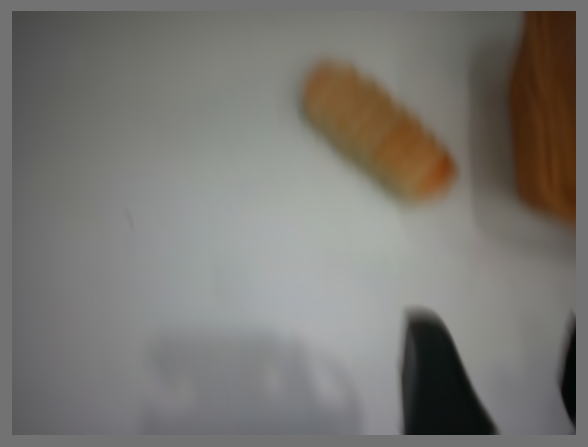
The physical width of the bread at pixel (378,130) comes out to 62mm.
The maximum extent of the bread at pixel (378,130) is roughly 144mm.
